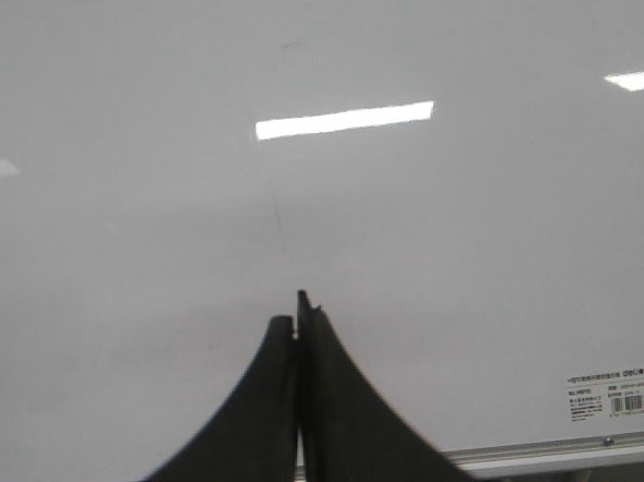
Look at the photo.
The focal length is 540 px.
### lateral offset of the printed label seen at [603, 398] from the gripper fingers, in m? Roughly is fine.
0.18 meters to the right.

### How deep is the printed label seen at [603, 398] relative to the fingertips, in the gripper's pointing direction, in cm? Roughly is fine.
Approx. 16 centimeters.

